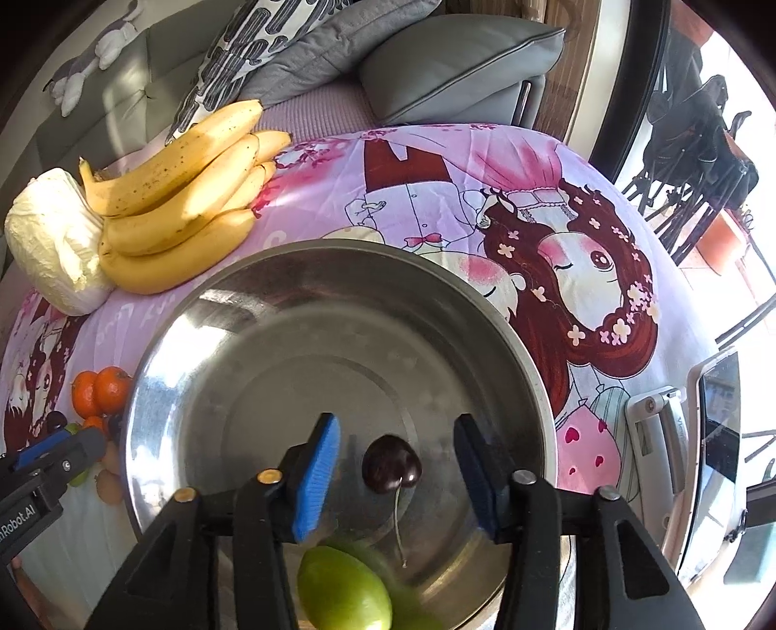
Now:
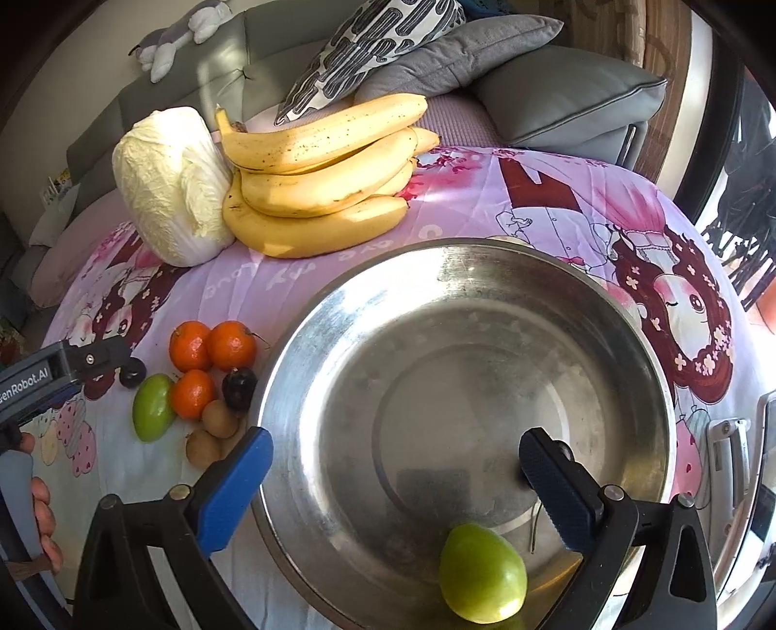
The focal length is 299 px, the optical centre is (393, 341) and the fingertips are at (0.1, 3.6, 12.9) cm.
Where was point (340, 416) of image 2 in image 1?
[193, 444]
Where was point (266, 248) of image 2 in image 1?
[136, 288]
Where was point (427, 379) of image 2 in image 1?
[261, 398]
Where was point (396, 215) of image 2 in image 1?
[243, 229]
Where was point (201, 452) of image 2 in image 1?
[107, 489]
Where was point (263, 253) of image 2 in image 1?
[135, 292]
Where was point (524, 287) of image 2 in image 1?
[354, 284]
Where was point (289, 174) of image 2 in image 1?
[141, 213]
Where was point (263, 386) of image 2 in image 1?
[126, 428]
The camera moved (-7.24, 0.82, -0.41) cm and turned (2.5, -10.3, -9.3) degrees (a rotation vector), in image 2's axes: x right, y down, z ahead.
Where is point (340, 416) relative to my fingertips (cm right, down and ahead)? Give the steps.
Match in image 1: (193, 444)
Lens distortion: too large to triangulate
Depth ≈ 16.8 cm
Right of the camera = (x - centre x) × depth / focal length = (340 - 393) × 16.8 / 299 = -3.0 cm
Down from the camera = (y - centre y) × depth / focal length = (416 - 341) × 16.8 / 299 = 4.2 cm
Offset = (right, down, depth) - fingertips = (-3.0, 4.2, 16.8) - (0.1, 3.6, 12.9) = (-3.1, 0.6, 3.9) cm
If I closed now, would that point be between the fingertips? no
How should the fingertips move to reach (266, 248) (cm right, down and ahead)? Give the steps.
Match in image 1: (136, 288)
Lens distortion: too large to triangulate
Depth ≈ 23.4 cm
Right of the camera ≈ -11.1 cm
Down from the camera ≈ -8.1 cm
Offset = (right, down, depth) - fingertips = (-11.1, -8.1, 23.4) - (0.1, 3.6, 12.9) = (-11.2, -11.7, 10.5) cm
If I closed now, would that point be between the fingertips? no
